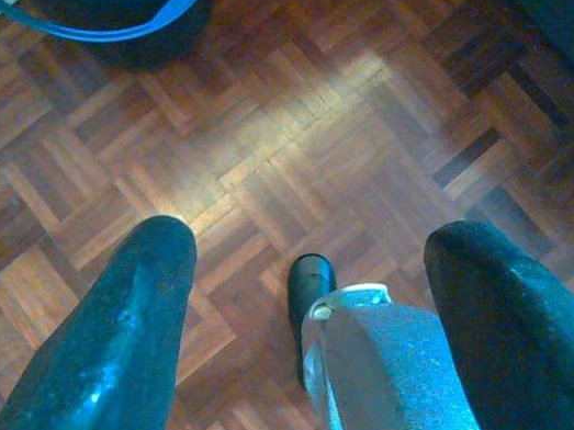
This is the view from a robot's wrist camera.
How far away does pixel (54,211) sit from the point where this was shot? Roughly is fine.
The depth is 652 millimetres.
Report the depth value at pixel (169,102). Roughly is fine.
It's 670 millimetres away.
Need depth of the parquet floor @ (288,121) from the camera. Roughly is fine.
Looks like 668 millimetres.
delta depth pixel (35,183) vs pixel (396,342)? Roughly is fine.
Roughly 474 millimetres.
Where along the depth axis is pixel (91,121), counting from the camera? Roughly is fine.
Estimated at 667 millimetres.
From the camera, how far is pixel (200,320)? Roughly is fine.
Maybe 636 millimetres.
